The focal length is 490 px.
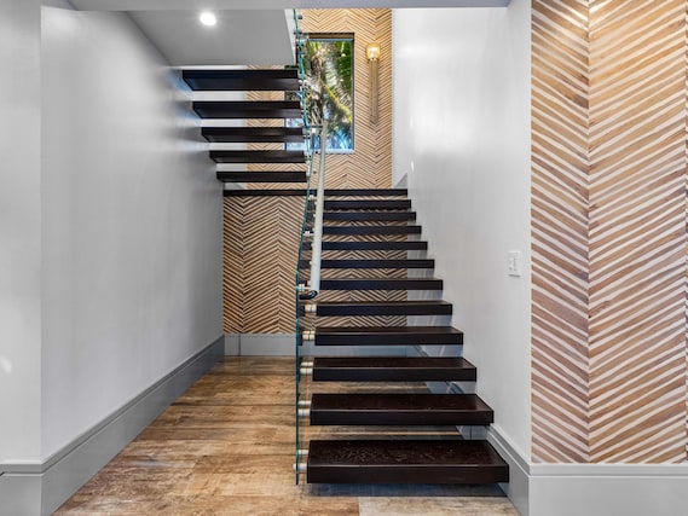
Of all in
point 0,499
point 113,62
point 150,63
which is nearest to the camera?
point 0,499

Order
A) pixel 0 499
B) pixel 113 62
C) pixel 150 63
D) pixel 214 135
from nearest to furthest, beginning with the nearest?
pixel 0 499
pixel 113 62
pixel 150 63
pixel 214 135

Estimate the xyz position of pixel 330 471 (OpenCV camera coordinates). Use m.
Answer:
(-0.07, 1.18, 2.67)

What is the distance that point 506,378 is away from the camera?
277cm

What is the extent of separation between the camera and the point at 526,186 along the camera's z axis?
250 centimetres

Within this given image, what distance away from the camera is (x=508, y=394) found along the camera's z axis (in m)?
2.73

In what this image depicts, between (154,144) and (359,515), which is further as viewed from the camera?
(154,144)

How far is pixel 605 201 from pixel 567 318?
1.98 ft

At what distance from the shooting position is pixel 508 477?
2.66 meters

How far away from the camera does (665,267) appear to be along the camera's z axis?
7.88ft

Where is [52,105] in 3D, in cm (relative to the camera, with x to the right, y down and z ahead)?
(-154, -81, 253)

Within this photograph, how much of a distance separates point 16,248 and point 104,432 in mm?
1307

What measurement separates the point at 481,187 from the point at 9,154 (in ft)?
9.05

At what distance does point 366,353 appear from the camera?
238 inches

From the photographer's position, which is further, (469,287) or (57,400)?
(469,287)

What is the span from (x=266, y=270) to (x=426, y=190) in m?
2.61

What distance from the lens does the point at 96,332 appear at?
299cm

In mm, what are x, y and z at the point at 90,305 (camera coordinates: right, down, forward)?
(-1545, 287, 2912)

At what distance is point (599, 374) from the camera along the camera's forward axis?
2.42 m

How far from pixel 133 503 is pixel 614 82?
3279mm

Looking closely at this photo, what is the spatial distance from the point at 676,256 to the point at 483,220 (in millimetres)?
1126

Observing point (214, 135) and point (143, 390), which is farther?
point (214, 135)

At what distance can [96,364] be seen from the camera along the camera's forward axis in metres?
2.98
